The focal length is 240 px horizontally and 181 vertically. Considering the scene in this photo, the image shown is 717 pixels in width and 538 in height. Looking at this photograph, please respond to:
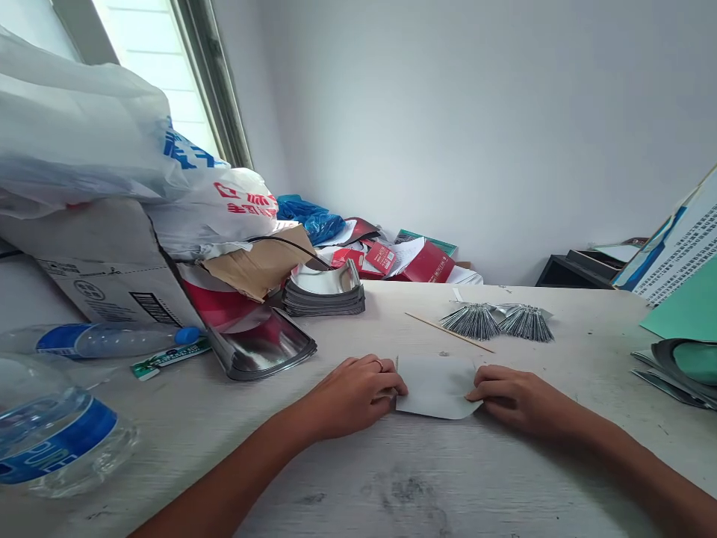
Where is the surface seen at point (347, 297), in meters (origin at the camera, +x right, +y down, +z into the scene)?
(-0.017, 0.071, 0.466)

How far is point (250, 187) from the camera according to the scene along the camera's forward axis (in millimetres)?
506

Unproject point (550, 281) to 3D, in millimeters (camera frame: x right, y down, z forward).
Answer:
(1084, 97, 1159)

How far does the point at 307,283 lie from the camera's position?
45.8 cm

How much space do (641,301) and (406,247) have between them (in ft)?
2.786

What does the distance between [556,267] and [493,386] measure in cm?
123.0

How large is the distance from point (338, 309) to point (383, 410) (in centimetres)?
24.5

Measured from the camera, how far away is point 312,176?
1.110m

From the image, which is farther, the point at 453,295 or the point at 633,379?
the point at 453,295

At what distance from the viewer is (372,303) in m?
0.541

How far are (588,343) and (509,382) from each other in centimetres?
28.6

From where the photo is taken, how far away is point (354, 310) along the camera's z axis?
0.492 metres

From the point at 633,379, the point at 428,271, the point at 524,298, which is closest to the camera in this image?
the point at 633,379

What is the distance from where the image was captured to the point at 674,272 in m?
0.444

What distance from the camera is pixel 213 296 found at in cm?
42.3

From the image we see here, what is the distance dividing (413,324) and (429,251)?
64.1cm

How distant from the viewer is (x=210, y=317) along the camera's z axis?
0.425 m

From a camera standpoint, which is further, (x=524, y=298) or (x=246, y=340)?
(x=524, y=298)

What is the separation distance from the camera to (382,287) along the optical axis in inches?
24.33

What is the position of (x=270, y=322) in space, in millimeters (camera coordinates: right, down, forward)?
(-147, 122, 444)

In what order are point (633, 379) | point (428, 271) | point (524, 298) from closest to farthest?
point (633, 379)
point (524, 298)
point (428, 271)

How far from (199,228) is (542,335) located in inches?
24.22
